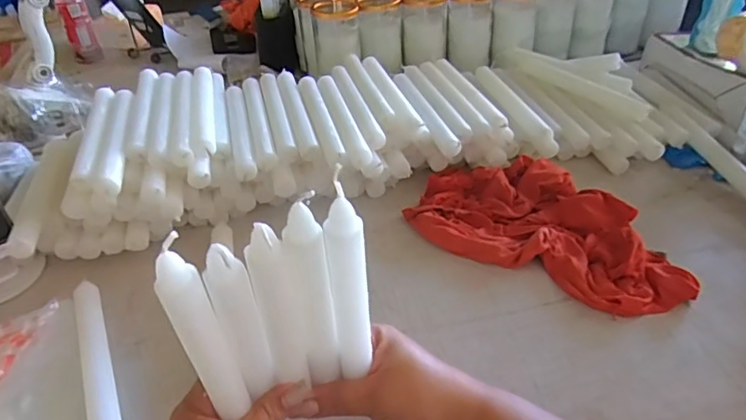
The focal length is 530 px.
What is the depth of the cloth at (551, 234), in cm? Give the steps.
Edges: (427, 179), (700, 286)
Real span ≈ 29.8 cm
Apparent span = √((700 - 427)² + (286 - 179)²) = 293 px
Distance = focal length × real span / apparent span = 530 × 29.8 / 293 = 53.9 cm
